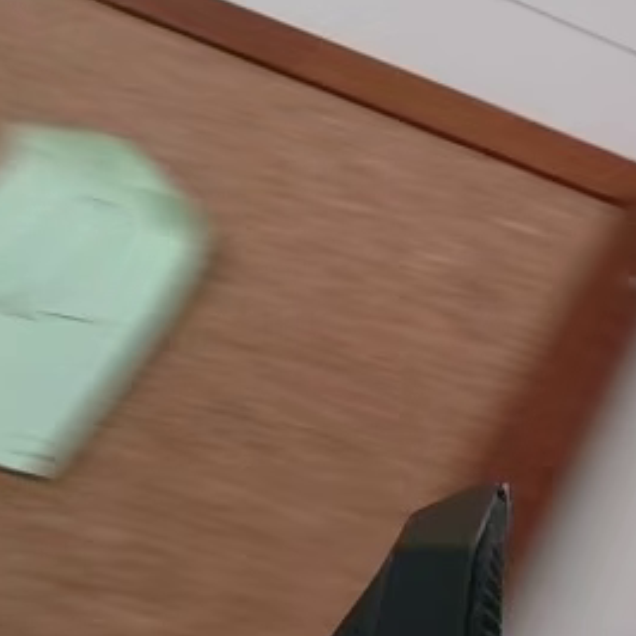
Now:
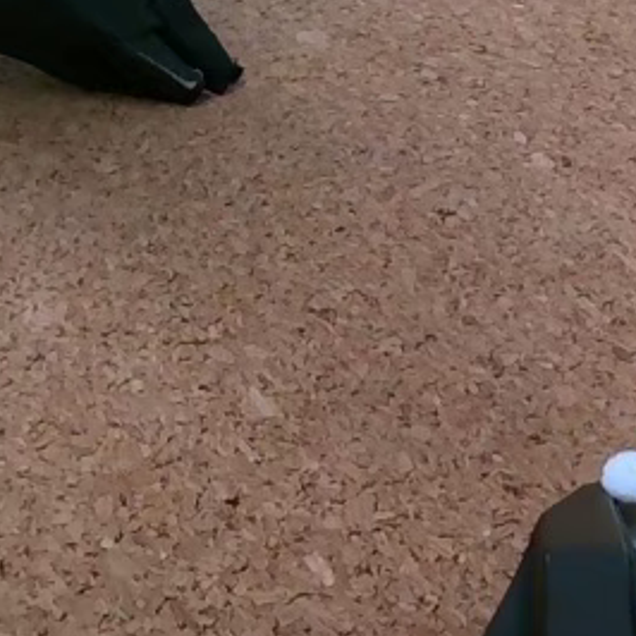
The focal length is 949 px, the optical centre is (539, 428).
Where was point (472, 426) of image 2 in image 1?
out of view
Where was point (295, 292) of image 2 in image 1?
out of view
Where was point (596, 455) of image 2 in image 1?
out of view
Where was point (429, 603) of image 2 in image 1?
out of view
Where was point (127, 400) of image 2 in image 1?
out of view
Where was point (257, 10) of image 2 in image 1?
out of view
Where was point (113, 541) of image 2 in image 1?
out of view
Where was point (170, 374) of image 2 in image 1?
out of view
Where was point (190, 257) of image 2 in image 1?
out of view
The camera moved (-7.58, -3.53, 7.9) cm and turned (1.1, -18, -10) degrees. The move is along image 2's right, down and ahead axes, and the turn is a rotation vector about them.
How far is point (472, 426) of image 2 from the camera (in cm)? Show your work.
Match in image 1: out of view, so can't triangulate
Estimated depth ≈ 11.5 cm
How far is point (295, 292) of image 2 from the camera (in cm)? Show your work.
Match in image 1: out of view, so can't triangulate
Estimated depth ≈ 12.8 cm
